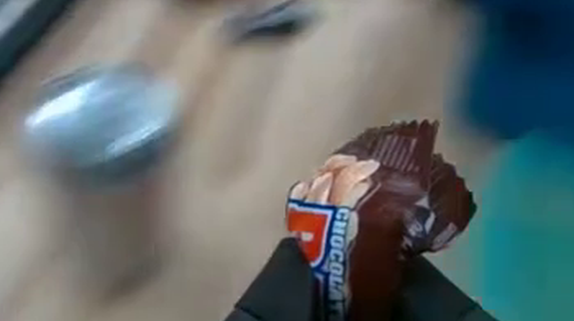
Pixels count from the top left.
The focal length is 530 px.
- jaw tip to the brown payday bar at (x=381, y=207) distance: 3 centimeters.
